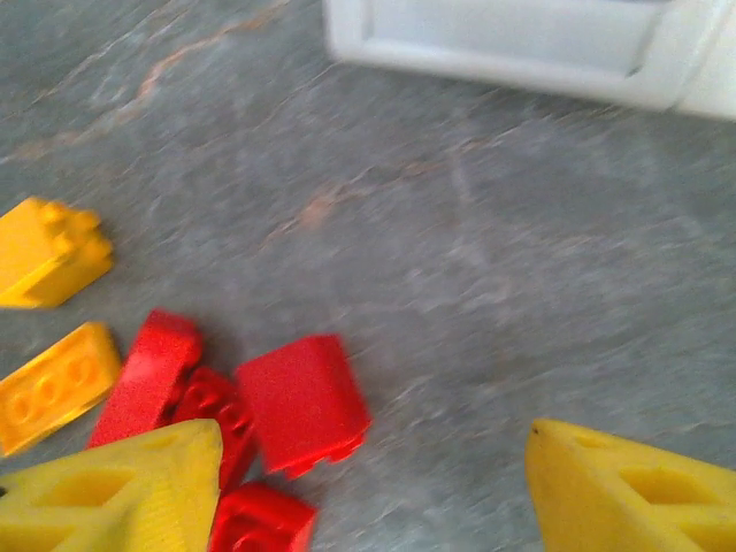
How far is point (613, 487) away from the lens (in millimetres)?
64

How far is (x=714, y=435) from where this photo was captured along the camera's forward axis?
152 mm

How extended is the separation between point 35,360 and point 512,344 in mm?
209

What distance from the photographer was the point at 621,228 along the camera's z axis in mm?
166

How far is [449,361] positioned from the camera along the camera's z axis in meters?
0.174

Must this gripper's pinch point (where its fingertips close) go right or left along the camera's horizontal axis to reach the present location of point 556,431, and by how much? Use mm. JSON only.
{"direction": "right", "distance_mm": 33}

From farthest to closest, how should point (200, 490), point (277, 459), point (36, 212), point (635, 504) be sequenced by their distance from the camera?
1. point (36, 212)
2. point (277, 459)
3. point (200, 490)
4. point (635, 504)

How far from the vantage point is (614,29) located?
13.4 cm

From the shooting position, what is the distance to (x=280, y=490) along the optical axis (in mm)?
182

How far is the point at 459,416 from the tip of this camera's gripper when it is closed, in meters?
0.086

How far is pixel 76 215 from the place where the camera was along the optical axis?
203mm

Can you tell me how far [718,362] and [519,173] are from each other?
9.6 centimetres

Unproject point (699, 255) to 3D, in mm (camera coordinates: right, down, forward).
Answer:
(117, -6, 159)

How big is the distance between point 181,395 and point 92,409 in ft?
0.209

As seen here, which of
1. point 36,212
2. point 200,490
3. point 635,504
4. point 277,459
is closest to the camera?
point 635,504

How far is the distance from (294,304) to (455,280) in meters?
0.068

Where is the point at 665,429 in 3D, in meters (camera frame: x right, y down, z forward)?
(0.102, 0.055, 0.155)

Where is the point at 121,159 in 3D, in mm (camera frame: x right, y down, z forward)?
(-124, -56, 220)

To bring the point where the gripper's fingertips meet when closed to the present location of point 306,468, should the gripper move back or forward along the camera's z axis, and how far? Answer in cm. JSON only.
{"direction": "forward", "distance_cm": 6.3}

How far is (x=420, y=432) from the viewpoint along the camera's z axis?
0.173 metres

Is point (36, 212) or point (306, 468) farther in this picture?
point (36, 212)

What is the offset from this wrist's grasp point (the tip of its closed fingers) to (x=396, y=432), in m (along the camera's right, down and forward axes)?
(0.009, 0.028, 0.082)

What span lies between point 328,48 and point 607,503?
0.657ft

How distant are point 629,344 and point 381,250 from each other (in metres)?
0.099

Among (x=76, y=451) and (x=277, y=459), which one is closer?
(x=277, y=459)

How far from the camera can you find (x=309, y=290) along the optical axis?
0.624ft
